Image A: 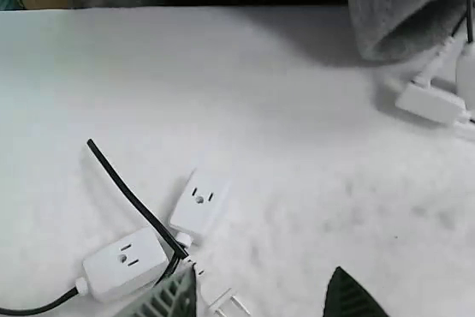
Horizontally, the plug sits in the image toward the left.
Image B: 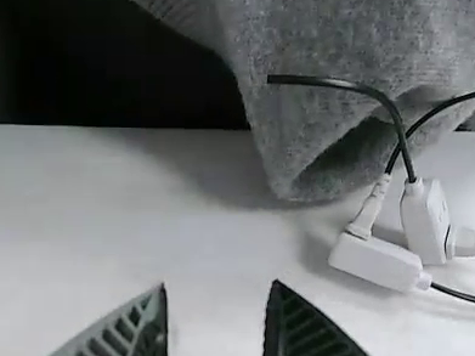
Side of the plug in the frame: right.
